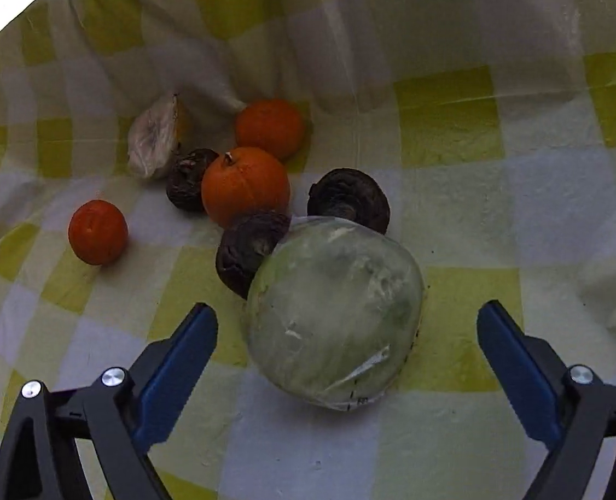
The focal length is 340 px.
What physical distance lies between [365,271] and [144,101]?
0.22m

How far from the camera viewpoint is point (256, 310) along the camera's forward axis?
0.335 ft

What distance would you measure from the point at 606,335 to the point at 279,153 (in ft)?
0.64

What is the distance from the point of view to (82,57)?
19.2 cm

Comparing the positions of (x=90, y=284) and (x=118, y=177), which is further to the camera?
(x=118, y=177)

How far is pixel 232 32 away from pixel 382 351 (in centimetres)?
19.0

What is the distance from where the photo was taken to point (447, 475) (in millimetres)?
94

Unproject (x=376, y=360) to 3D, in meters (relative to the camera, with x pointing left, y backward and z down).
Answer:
(-0.022, -0.106, 0.037)

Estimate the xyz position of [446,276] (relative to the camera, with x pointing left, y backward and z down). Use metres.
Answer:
(-0.060, -0.139, 0.012)

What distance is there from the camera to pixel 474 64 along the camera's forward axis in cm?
14.4

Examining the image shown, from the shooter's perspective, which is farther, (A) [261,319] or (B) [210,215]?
(B) [210,215]

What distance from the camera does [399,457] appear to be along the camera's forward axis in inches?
4.03

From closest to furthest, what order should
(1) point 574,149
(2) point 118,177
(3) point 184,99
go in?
(1) point 574,149 < (3) point 184,99 < (2) point 118,177

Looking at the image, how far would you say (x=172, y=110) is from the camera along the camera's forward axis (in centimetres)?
20.0

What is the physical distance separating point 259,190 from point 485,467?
149 millimetres

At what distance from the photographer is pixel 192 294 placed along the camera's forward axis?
6.37 inches

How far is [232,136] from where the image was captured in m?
0.22

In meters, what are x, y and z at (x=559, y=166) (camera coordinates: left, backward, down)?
(-0.124, -0.130, -0.039)

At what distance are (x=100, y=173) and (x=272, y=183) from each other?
19.0 centimetres

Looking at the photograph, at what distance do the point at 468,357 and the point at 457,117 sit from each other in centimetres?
12.5

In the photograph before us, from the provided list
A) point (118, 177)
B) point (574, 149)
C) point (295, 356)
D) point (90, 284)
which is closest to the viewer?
point (295, 356)

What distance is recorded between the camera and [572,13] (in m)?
0.10

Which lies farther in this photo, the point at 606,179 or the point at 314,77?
the point at 314,77
